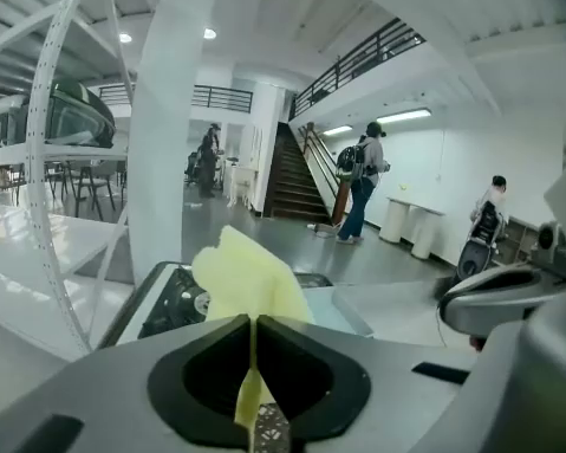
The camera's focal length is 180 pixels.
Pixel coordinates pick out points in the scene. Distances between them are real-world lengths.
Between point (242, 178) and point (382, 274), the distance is 2.81 metres.
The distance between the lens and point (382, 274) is 1.96 metres.
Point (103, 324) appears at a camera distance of 0.59 metres.
